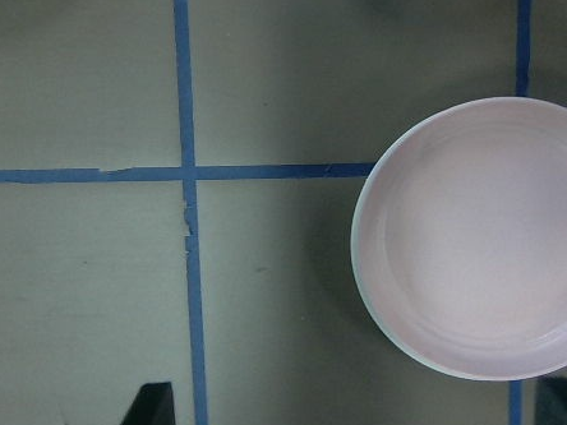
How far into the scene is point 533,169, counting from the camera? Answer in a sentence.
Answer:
Relative to the camera, point 533,169 sits at a depth of 41.7 centimeters.
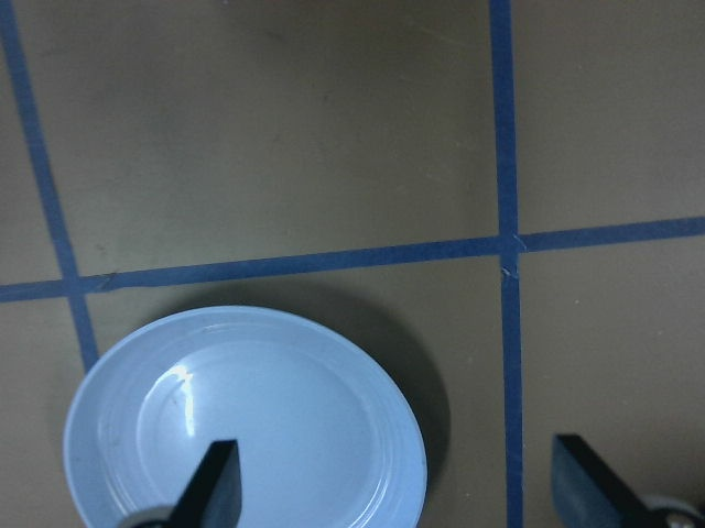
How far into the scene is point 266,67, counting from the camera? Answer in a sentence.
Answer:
Relative to the camera, point 266,67 sits at a depth of 25.0 centimeters.
